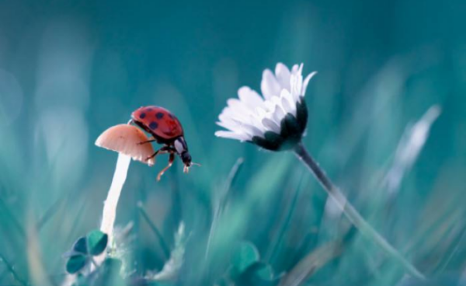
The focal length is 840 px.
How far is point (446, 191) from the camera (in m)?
0.136
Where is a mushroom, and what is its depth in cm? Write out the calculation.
Location: (126, 152)
Opposite edges: (99, 263), (131, 126)
Span in the image = sqrt((131 - 99)^2 + (263 - 126)^2) = 141 px
Physical span: about 1.6 cm
Distance from the camera = focal length * physical span / span in the image = 840 * 1.6 / 141 = 9.5 cm
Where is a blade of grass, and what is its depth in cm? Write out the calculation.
Location: (222, 202)
Opposite edges: (204, 259), (240, 157)
Span in the image = sqrt((240 - 204)^2 + (259 - 157)^2) = 108 px
Physical span: about 1.2 cm
Distance from the camera = focal length * physical span / span in the image = 840 * 1.2 / 108 = 9.3 cm
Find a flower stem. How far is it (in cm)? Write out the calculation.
Location: (352, 211)
Opposite edges: (294, 148), (422, 279)
Span in the image = sqrt((422 - 294)^2 + (279 - 148)^2) = 183 px
Physical span: about 2.0 cm
Distance from the camera = focal length * physical span / span in the image = 840 * 2.0 / 183 = 9.2 cm
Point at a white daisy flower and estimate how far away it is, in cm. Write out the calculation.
Location: (269, 110)
Opposite edges: (230, 138), (315, 73)
Span in the image = sqrt((315 - 230)^2 + (138 - 73)^2) = 107 px
Physical span: about 1.3 cm
Distance from the camera = focal length * physical span / span in the image = 840 * 1.3 / 107 = 10.2 cm
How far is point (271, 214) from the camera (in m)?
0.118
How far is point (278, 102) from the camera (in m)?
0.106
